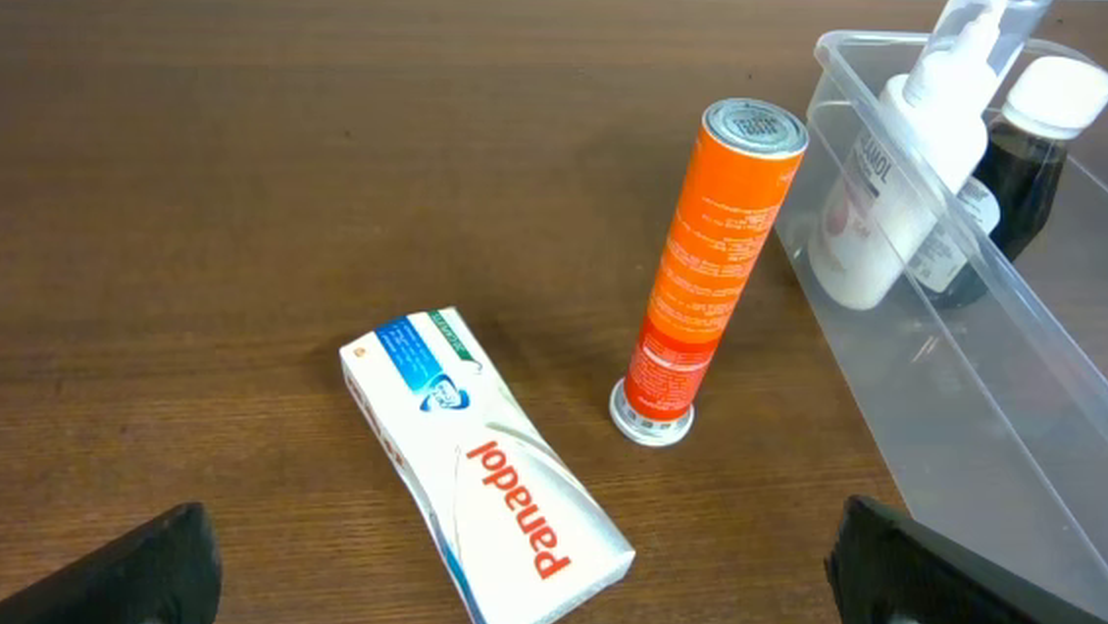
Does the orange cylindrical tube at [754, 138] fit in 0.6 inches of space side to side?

No.

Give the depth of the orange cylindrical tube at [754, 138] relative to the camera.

160 millimeters or so.

